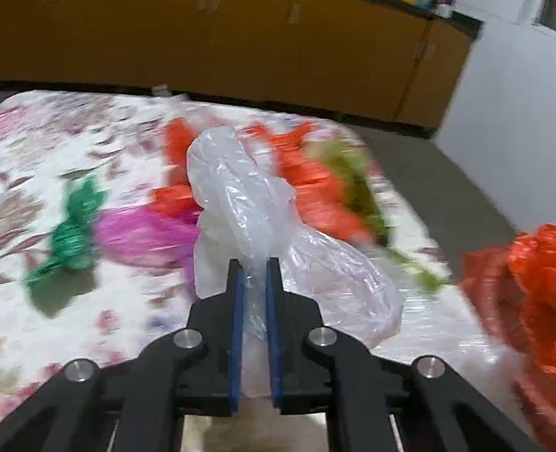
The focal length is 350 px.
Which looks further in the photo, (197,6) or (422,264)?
(197,6)

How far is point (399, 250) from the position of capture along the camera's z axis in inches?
13.47

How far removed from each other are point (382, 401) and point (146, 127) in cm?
41.5

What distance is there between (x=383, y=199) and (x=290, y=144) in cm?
16.2

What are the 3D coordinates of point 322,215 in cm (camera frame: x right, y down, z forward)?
(3.2, -0.7, 25.6)

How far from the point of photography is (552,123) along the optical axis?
1.238 metres

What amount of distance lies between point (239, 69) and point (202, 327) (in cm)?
165.4

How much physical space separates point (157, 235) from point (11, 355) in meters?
0.139

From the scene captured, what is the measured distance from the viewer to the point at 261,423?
18.6cm

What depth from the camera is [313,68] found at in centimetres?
161.5

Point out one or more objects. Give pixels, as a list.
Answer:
- clear plastic bag (256, 205)

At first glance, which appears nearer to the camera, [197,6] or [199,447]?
[199,447]

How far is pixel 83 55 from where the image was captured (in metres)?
1.298

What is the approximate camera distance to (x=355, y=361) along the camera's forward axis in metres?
0.073

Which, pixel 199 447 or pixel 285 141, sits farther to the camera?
pixel 285 141

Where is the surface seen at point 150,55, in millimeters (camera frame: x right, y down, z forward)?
(-580, -771, 1388)

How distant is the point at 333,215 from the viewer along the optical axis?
10.25 inches

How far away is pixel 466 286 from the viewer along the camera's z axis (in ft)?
1.170
